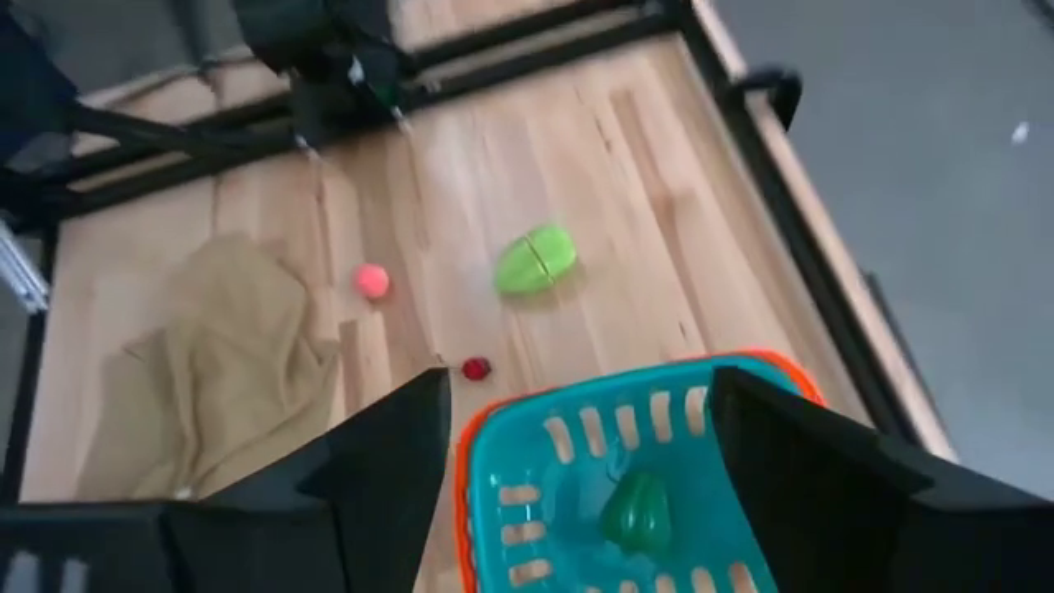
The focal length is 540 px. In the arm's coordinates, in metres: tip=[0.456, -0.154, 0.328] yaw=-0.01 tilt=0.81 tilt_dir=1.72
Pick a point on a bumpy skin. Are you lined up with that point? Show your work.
Bumpy skin: pixel (539, 256)
Where the gripper would land, going straight down: (619, 503)
Error right in the image ~ -0.055 m
Error up in the image ~ 0.193 m
Image right, in the arm's axes = (cos(yaw), sin(yaw)) = (cos(-0.01), sin(-0.01)) = (1.000, -0.010)
Image up, in the arm's axes = (-sin(yaw), cos(yaw)) = (0.010, 1.000)
Move = error right * image right + error up * image up = -0.055 * (1.000, -0.010) + 0.193 * (0.010, 1.000) = (-0.053, 0.194) m
New position = tip + move = (0.456, -0.154) + (-0.053, 0.194) = (0.403, 0.040) m
Length of the move = sqrt((-0.053)**2 + 0.194**2) = 0.201 m
Lined up (within 0.02 m)? 0.201 >= 0.02, so no
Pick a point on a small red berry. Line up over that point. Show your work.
Small red berry: pixel (478, 364)
Where the gripper would land, going straight down: (619, 503)
Error right in the image ~ -0.113 m
Error up in the image ~ 0.113 m
Image right, in the arm's axes = (cos(yaw), sin(yaw)) = (cos(-0.01), sin(-0.01)) = (1.000, -0.010)
Image up, in the arm's axes = (-sin(yaw), cos(yaw)) = (0.010, 1.000)
Move = error right * image right + error up * image up = -0.113 * (1.000, -0.010) + 0.113 * (0.010, 1.000) = (-0.112, 0.114) m
New position = tip + move = (0.456, -0.154) + (-0.112, 0.114) = (0.344, -0.040) m
Length of the move = sqrt((-0.112)**2 + 0.114**2) = 0.160 m
Already lined up (within 0.02 m)? 0.160 >= 0.02, so no
